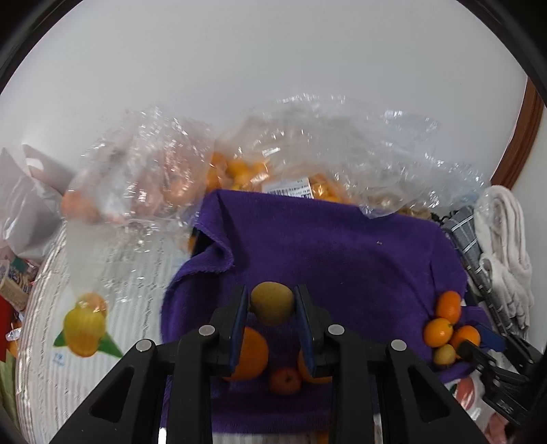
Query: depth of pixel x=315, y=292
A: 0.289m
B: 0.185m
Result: B
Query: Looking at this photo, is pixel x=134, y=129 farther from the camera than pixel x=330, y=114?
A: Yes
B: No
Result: B
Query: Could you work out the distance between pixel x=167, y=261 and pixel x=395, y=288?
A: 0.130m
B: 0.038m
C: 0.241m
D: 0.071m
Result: C
